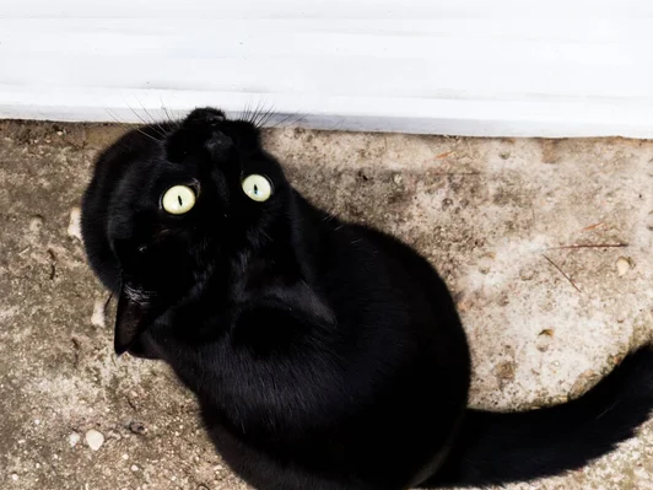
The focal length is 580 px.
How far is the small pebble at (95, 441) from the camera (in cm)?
201.6
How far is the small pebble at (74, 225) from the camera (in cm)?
205.3
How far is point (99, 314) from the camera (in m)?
2.027
